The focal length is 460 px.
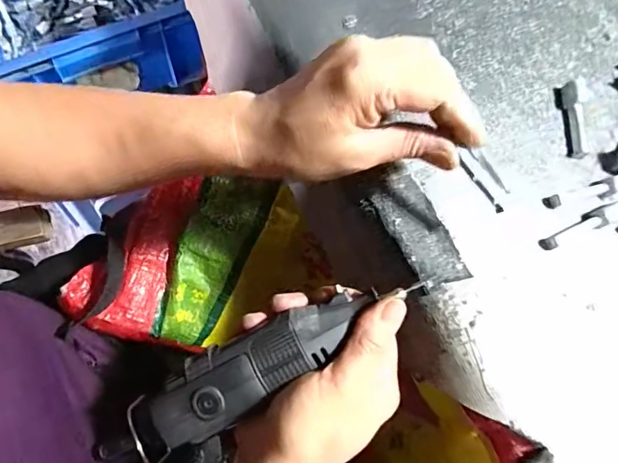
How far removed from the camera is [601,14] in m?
0.39

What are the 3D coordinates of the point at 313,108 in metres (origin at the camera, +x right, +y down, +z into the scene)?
(0.002, -0.065, 0.243)

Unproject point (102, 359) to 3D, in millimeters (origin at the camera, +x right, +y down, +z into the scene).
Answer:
(-182, 112, 389)

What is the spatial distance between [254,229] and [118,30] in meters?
0.30

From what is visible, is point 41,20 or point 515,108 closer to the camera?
point 515,108

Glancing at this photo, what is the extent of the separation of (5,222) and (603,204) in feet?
1.41

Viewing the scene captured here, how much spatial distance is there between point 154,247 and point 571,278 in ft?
1.10

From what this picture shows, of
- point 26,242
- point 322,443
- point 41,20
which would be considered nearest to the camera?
point 322,443

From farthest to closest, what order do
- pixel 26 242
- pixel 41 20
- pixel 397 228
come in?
pixel 41 20 → pixel 26 242 → pixel 397 228

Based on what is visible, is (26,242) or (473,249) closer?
(473,249)

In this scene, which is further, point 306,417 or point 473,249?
point 473,249

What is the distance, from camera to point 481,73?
35.8 centimetres

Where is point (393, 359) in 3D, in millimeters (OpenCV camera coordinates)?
(47, 72, 262)

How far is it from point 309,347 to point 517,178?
192 mm

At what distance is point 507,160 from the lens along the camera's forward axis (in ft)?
1.10

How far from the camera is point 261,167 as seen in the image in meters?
0.27

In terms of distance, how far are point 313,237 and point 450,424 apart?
0.651 feet

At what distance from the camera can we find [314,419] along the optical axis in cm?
23.6

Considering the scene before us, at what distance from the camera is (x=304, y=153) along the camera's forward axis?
0.837 feet

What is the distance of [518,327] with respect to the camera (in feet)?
0.96

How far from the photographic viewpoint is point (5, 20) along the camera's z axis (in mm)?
617

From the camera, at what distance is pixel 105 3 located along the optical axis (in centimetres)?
62.5

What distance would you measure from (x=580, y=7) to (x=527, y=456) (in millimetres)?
347
